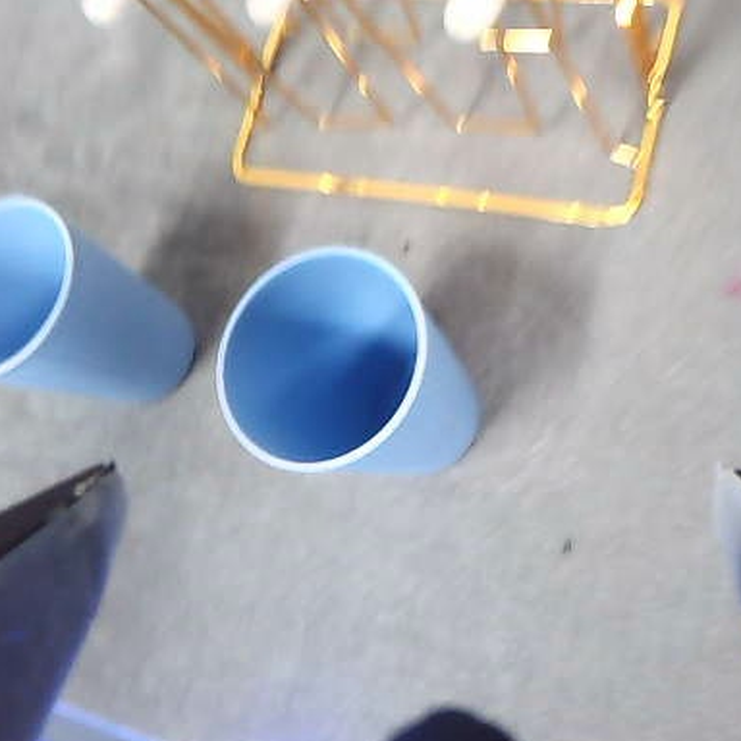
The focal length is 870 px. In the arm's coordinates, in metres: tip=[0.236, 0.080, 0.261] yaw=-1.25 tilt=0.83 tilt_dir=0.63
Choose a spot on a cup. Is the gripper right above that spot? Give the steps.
Cup: at (336, 371)
Where the gripper would land: (626, 618)
Offset right in the image ~ -0.114 m
Offset up in the image ~ 0.103 m
Image right, in the arm's axes = (cos(yaw), sin(yaw)) = (cos(-1.25), sin(-1.25)) = (0.315, -0.949)
Image up, in the arm's axes = (-sin(yaw), cos(yaw)) = (0.949, 0.315)
Move = offset right * image right + offset up * image up = -0.114 * (0.315, -0.949) + 0.103 * (0.949, 0.315) = (0.062, 0.141) m
Target = tip + move = (0.236, 0.080) + (0.062, 0.141) = (0.298, 0.221) m
Length of the move = sqrt(0.062**2 + 0.141**2) = 0.154 m
Lined up (within 0.02 m)? 0.154 >= 0.02, so no
